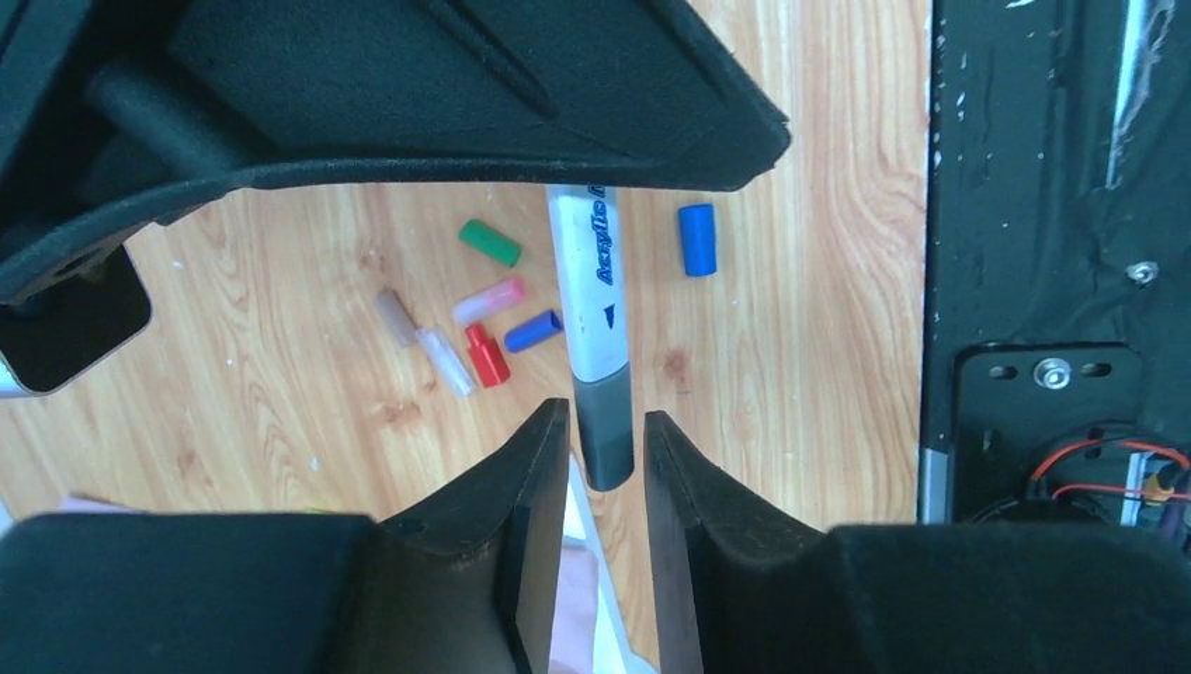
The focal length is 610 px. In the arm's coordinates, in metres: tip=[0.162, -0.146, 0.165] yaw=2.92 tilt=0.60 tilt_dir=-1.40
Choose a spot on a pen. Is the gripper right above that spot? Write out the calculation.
Pen: pixel (590, 281)
Going straight down, the gripper lands at: (603, 418)
Offset right in the picture ≈ 0.004 m
Offset up in the picture ≈ 0.040 m
Picture right, in the arm's axes = (cos(yaw), sin(yaw)) = (cos(2.92), sin(2.92)) = (-0.976, 0.220)
Picture up, in the arm's axes = (-sin(yaw), cos(yaw)) = (-0.220, -0.976)
Move = offset right · picture right + offset up · picture up = 0.004 · (-0.976, 0.220) + 0.040 · (-0.220, -0.976) = (-0.013, -0.038) m
Goal = tip + move = (0.162, -0.146) + (-0.013, -0.038) = (0.149, -0.184) m
Distance to move = √((-0.013)² + (-0.038)²) = 0.040 m
Lined up (within 0.02 m)? 0.040 ≥ 0.02, so no
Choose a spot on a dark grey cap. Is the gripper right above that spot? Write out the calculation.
Dark grey cap: pixel (607, 447)
Going straight down, the gripper lands at: (603, 418)
Offset right in the picture ≈ 0.006 m
Offset up in the picture ≈ 0.001 m
Picture right, in the arm's axes = (cos(yaw), sin(yaw)) = (cos(2.92), sin(2.92)) = (-0.976, 0.220)
Picture up, in the arm's axes = (-sin(yaw), cos(yaw)) = (-0.220, -0.976)
Move = offset right · picture right + offset up · picture up = 0.006 · (-0.976, 0.220) + 0.001 · (-0.220, -0.976) = (-0.006, 0.000) m
Goal = tip + move = (0.162, -0.146) + (-0.006, 0.000) = (0.156, -0.146) m
Distance to move = √((-0.006)² + 0.000²) = 0.006 m
Lined up (within 0.02 m)? 0.006 < 0.02, so yes
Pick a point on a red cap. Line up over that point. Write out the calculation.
Red cap: pixel (486, 355)
Going straight down, the gripper lands at: (603, 418)
Offset right in the picture ≈ -0.104 m
Offset up in the picture ≈ -0.045 m (measured parallel to the ground, though from here the point appears above the landing spot)
Picture right, in the arm's axes = (cos(yaw), sin(yaw)) = (cos(2.92), sin(2.92)) = (-0.976, 0.220)
Picture up, in the arm's axes = (-sin(yaw), cos(yaw)) = (-0.220, -0.976)
Move = offset right · picture right + offset up · picture up = -0.104 · (-0.976, 0.220) + (-0.045) · (-0.220, -0.976) = (0.111, 0.021) m
Goal = tip + move = (0.162, -0.146) + (0.111, 0.021) = (0.273, -0.125) m
Distance to move = √(0.111² + 0.021²) = 0.113 m
Lined up before moving (within 0.02 m)? 0.113 ≥ 0.02, so no
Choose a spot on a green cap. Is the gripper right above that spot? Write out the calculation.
Green cap: pixel (492, 242)
Going straight down, the gripper lands at: (603, 418)
Offset right in the picture ≈ -0.098 m
Offset up in the picture ≈ 0.015 m
Picture right, in the arm's axes = (cos(yaw), sin(yaw)) = (cos(2.92), sin(2.92)) = (-0.976, 0.220)
Picture up, in the arm's axes = (-sin(yaw), cos(yaw)) = (-0.220, -0.976)
Move = offset right · picture right + offset up · picture up = -0.098 · (-0.976, 0.220) + 0.015 · (-0.220, -0.976) = (0.092, -0.036) m
Goal = tip + move = (0.162, -0.146) + (0.092, -0.036) = (0.254, -0.182) m
Distance to move = √(0.092² + (-0.036)²) = 0.099 m
Lined up (within 0.02 m)? 0.099 ≥ 0.02, so no
